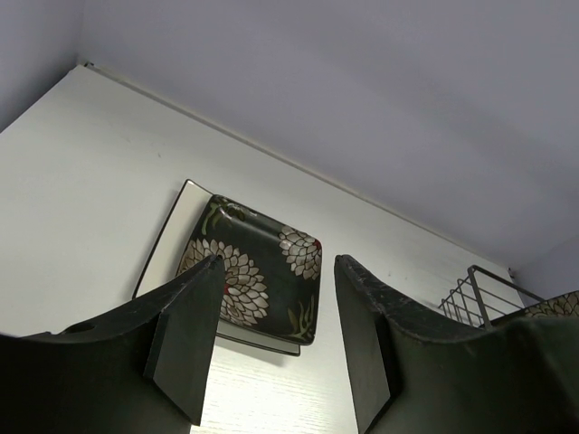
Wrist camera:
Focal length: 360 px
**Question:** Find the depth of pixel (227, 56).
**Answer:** roughly 61.7 cm

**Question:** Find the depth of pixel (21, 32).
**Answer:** roughly 44.6 cm

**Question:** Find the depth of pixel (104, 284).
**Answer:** roughly 38.6 cm

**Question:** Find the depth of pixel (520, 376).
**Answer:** roughly 3.5 cm

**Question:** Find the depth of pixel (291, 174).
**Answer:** roughly 70.9 cm

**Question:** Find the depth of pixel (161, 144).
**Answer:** roughly 57.1 cm

